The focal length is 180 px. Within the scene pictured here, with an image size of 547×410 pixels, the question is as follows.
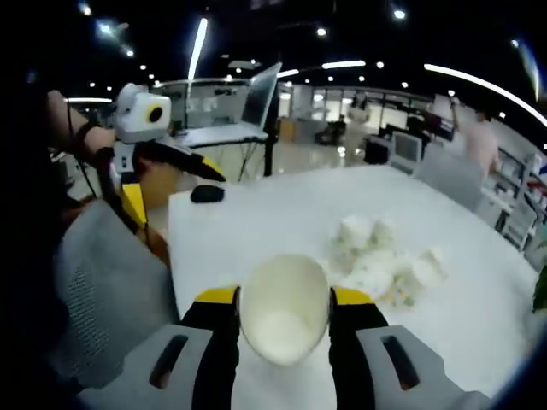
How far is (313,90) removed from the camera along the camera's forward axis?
490.5cm

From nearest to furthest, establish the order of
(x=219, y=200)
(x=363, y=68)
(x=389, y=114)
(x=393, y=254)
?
(x=393, y=254)
(x=219, y=200)
(x=363, y=68)
(x=389, y=114)

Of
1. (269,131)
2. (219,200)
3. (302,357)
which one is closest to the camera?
(302,357)

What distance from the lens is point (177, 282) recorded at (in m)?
0.231

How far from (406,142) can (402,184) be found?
1.331 m

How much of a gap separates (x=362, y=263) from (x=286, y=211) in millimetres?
250

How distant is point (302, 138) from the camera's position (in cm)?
473.5

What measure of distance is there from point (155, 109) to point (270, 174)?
0.622m

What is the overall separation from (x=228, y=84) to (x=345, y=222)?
582.5cm

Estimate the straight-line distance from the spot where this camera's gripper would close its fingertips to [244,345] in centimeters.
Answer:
12.8

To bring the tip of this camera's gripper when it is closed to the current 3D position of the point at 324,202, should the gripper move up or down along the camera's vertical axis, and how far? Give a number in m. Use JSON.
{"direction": "up", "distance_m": 0.069}

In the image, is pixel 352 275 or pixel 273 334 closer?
pixel 273 334

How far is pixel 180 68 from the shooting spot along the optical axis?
10.897 feet

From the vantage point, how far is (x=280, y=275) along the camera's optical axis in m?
0.115

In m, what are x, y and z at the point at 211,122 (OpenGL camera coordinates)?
(-2.128, 2.542, -4.684)

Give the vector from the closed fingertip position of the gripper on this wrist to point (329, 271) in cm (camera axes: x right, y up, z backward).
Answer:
(6.7, -5.1, -15.7)

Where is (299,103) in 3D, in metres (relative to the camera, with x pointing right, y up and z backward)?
(0.521, 3.256, -4.998)

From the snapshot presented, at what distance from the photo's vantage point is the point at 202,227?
358 mm

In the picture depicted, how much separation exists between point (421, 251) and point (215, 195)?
54.2cm

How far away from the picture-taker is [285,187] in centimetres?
56.9

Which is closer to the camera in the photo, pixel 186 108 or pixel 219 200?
pixel 219 200

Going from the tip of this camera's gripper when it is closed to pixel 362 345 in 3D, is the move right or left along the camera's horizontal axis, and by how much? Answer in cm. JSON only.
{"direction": "right", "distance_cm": 1.8}

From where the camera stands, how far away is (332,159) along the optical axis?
3.973m

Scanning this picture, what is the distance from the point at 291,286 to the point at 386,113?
560.8 cm

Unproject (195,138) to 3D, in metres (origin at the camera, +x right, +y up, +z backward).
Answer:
(-0.289, 0.228, -0.518)

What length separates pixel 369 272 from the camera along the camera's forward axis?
208mm

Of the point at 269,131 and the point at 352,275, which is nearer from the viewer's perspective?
the point at 352,275
